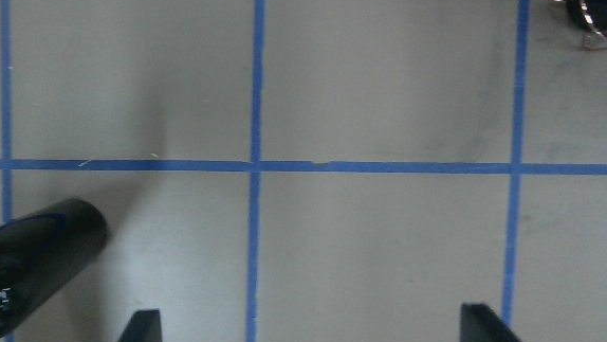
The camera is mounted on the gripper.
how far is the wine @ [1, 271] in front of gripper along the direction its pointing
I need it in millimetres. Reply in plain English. The forward offset of the wine @ [1, 271] from the gripper's fingertips along the tool axis is 151 millimetres.
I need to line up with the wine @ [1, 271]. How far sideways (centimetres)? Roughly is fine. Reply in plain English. The off-center distance of the wine @ [1, 271] from the gripper centerline is 19 centimetres to the left.
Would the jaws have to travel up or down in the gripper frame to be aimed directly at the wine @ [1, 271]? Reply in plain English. To aim directly at the wine @ [1, 271], the end effector must shift, in its own frame, down.
